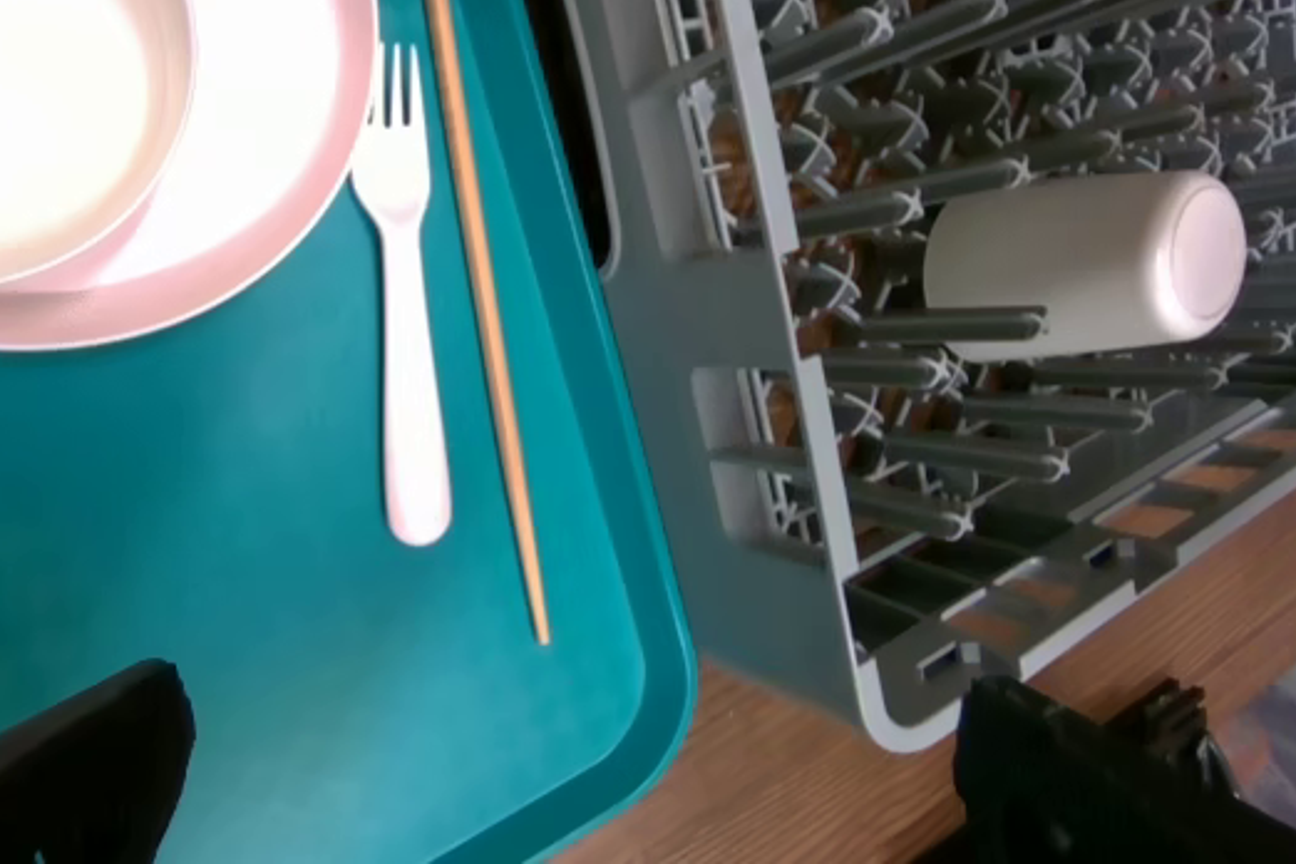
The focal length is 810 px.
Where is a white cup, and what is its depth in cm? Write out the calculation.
Location: (1106, 247)
Edges: (1076, 180), (1093, 350)
Size in pixels = √((1093 - 1076)² + (350 - 180)²) = 171 px
Actual size ≈ 6.2 cm
Depth = focal length × actual size / size in pixels = 810 × 6.2 / 171 = 29.4 cm
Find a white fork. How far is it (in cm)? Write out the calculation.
Location: (393, 152)
Edges: (382, 45), (415, 543)
Size in pixels = √((415 - 382)² + (543 - 45)²) = 499 px
Actual size ≈ 16.2 cm
Depth = focal length × actual size / size in pixels = 810 × 16.2 / 499 = 26.3 cm
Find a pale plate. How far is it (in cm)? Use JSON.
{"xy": [284, 21], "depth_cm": 24.1}
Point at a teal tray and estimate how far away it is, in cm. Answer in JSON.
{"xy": [68, 515], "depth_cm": 23.2}
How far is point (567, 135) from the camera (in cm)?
27.3
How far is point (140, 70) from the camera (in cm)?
22.7
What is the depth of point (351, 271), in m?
0.260
